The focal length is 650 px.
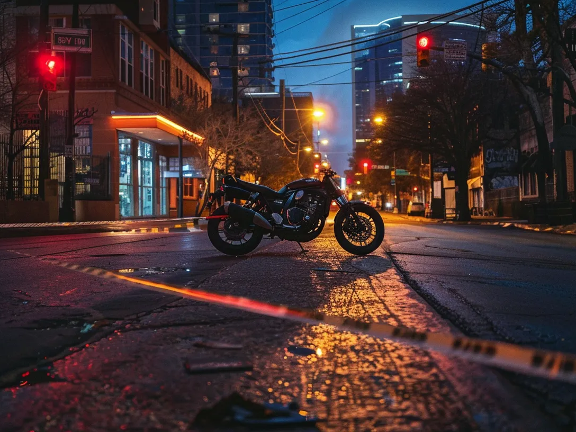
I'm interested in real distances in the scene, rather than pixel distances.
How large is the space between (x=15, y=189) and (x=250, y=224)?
1949 cm

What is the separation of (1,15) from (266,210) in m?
24.8

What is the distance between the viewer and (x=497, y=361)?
10.1 ft

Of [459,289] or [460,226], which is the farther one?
[460,226]

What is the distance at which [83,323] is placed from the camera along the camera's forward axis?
14.0 ft

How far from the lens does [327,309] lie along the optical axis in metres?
4.59

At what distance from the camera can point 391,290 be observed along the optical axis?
216 inches

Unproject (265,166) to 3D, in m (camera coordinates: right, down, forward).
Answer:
(-1.67, -3.68, 48.04)

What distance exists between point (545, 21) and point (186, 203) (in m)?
28.8

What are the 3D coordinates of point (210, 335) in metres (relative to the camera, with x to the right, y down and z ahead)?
(-0.45, 0.69, 3.72)

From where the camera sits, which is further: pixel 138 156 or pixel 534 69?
pixel 138 156

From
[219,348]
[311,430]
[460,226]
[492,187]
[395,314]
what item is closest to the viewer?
[311,430]

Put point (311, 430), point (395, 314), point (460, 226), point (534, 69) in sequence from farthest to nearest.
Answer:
point (460, 226), point (534, 69), point (395, 314), point (311, 430)

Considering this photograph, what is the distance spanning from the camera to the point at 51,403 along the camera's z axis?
2.62 meters

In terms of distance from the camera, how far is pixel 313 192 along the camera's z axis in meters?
9.07

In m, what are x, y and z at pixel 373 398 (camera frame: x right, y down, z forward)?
(0.34, 0.73, 2.59)

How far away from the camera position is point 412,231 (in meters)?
18.8

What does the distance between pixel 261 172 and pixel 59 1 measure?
20.1 metres

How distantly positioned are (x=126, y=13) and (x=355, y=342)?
113 feet

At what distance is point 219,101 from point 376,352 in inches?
2346

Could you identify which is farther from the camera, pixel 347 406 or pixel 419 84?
pixel 419 84

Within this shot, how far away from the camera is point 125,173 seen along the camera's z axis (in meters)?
34.1

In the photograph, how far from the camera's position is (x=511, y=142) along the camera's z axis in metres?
44.3
